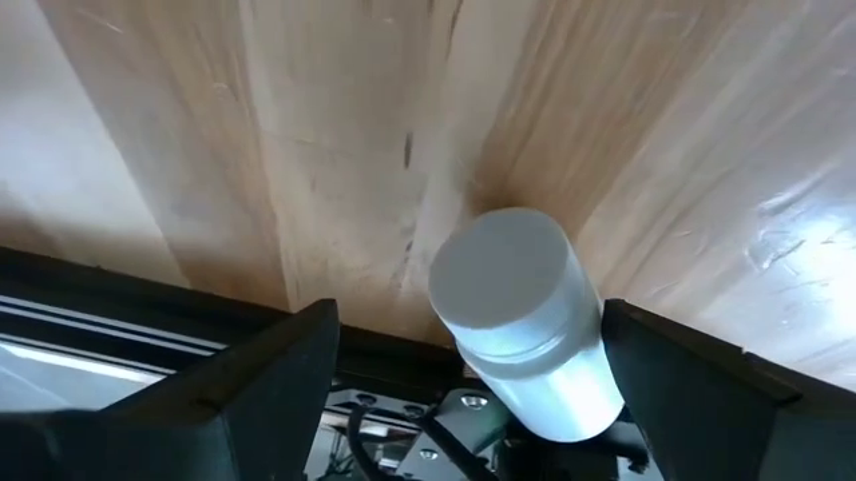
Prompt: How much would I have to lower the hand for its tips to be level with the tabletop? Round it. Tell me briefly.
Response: The drop is 3cm.

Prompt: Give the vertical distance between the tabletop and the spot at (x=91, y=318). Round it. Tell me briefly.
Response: It's 2cm up.

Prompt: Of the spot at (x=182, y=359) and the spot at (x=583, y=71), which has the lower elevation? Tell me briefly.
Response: The spot at (x=583, y=71) is lower.

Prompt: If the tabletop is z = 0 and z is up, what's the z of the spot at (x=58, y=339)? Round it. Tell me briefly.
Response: It's 2cm up.

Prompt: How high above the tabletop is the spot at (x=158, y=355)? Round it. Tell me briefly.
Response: Its height is 2cm.

